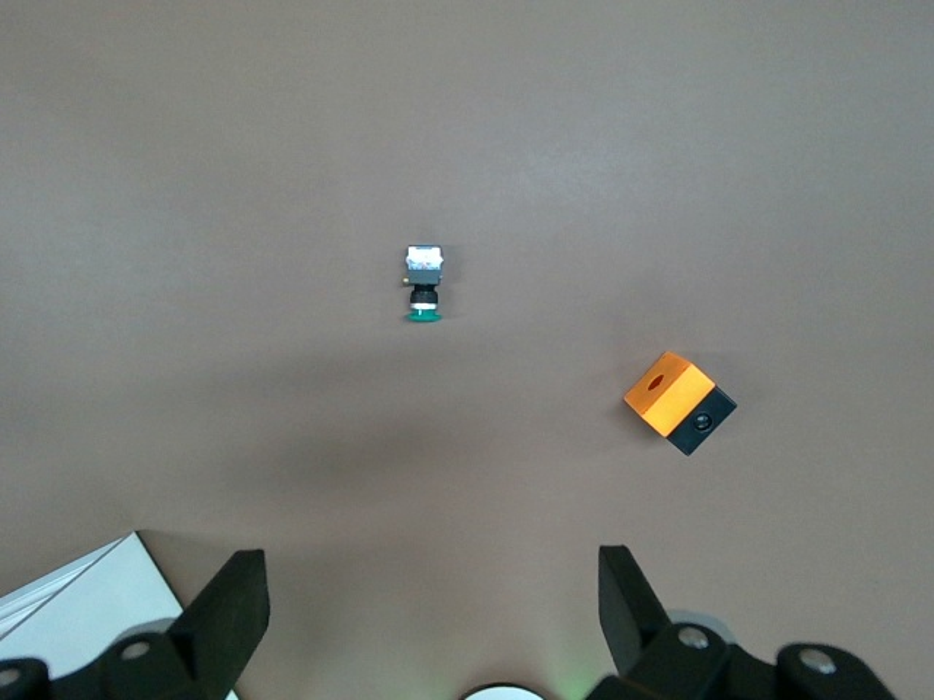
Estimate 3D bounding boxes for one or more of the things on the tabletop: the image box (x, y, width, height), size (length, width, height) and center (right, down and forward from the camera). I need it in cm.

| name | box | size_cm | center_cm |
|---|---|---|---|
| orange and black block | [625, 351, 111, 104] | [7.1, 7.1, 7.5] | [21.4, 4.9, 58.4] |

